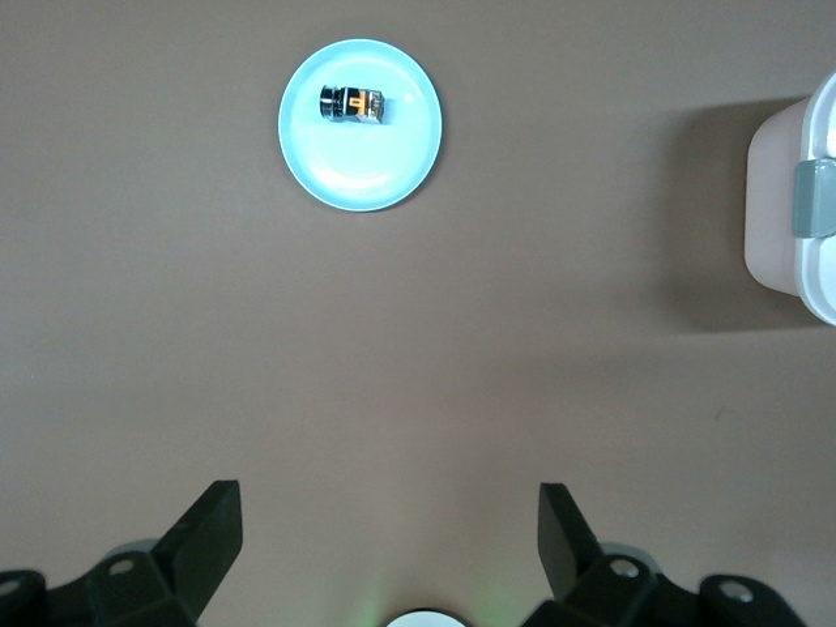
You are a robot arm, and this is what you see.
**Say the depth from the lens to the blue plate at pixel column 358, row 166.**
587 millimetres.

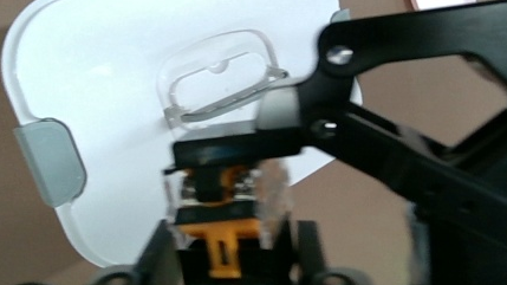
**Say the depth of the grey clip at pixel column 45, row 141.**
332 millimetres.

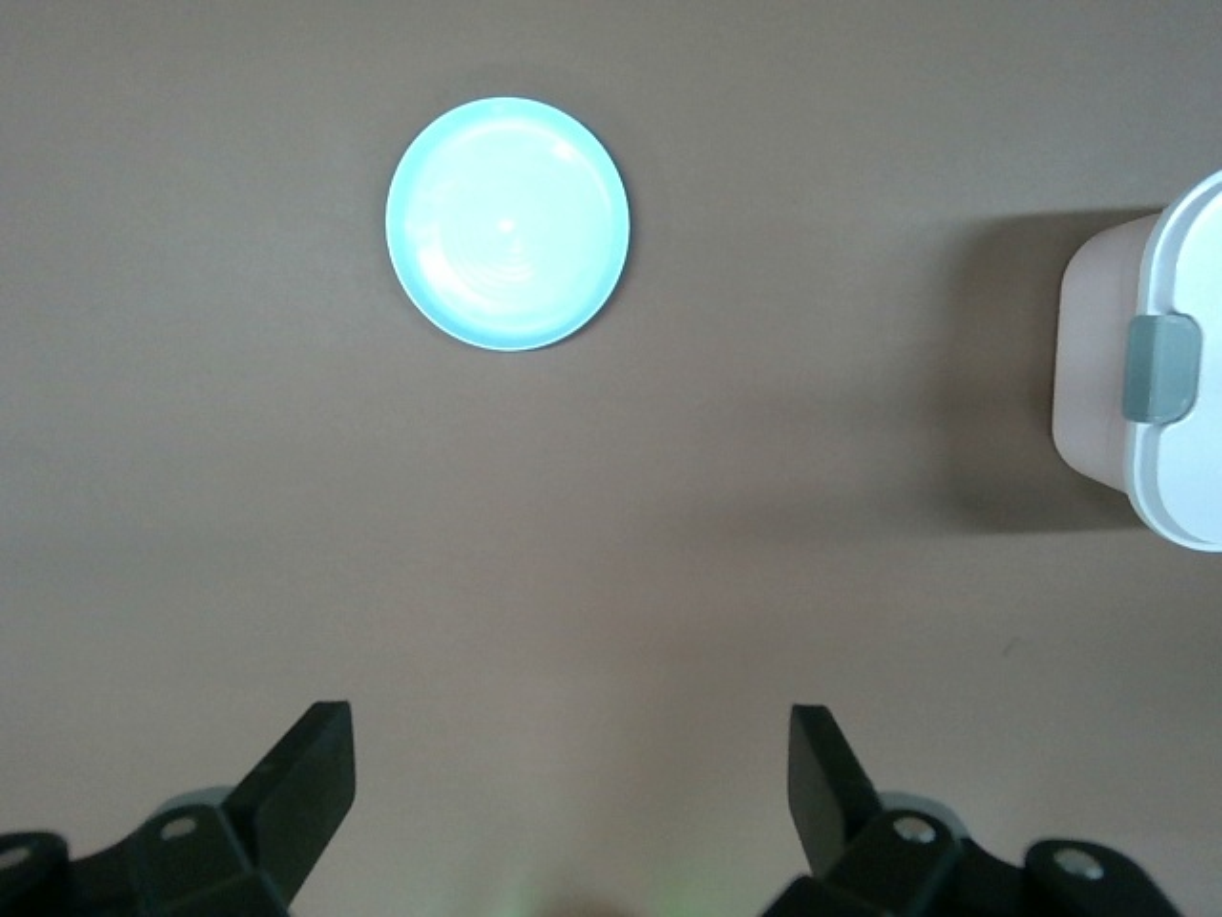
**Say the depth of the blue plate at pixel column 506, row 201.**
569 millimetres.

